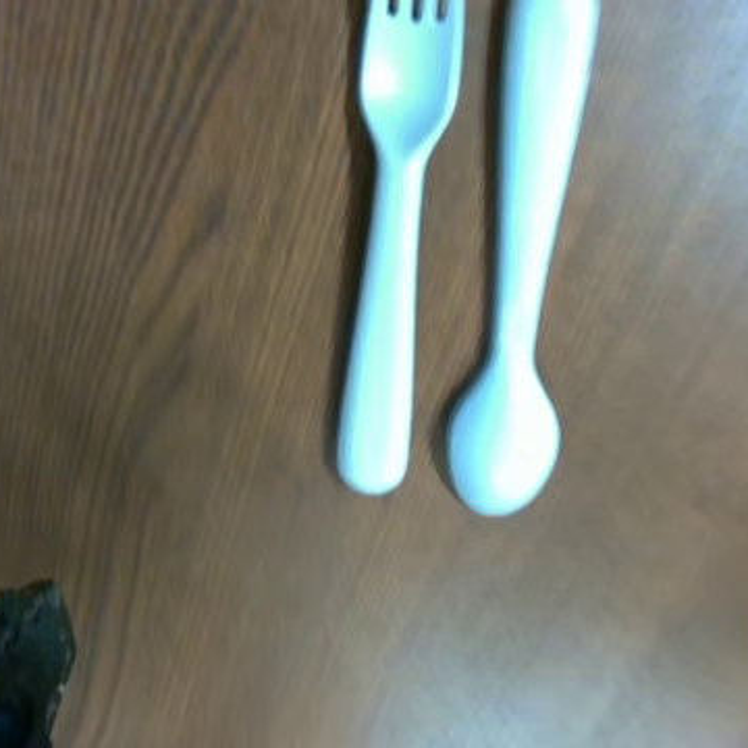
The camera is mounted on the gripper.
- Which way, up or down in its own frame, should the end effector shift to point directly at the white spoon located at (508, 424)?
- Down
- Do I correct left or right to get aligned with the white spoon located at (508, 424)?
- Right
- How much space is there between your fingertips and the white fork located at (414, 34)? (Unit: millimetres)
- Approx. 143mm
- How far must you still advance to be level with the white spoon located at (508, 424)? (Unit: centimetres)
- Approx. 11.0cm
